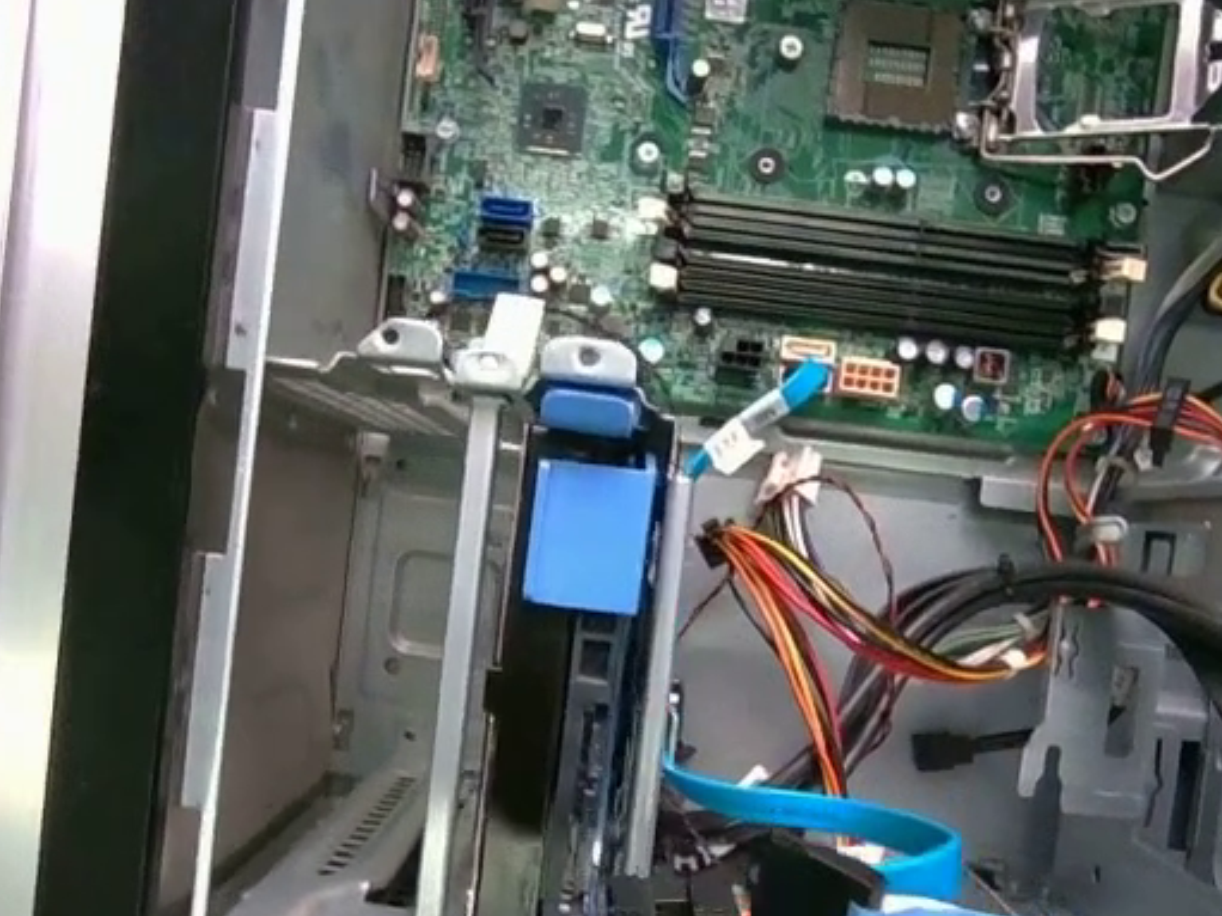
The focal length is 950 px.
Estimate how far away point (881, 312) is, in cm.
30.8
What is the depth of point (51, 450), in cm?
33.1
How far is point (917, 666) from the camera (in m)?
0.259
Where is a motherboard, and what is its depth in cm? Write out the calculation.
Pixel: (737, 175)
Edges: (400, 156), (1139, 215)
Size in pixels = √((1139 − 400)² + (215 − 156)²) = 741 px
True size ≈ 24.5 cm
Distance = focal length × true size / size in pixels = 950 × 24.5 / 741 = 31.4 cm
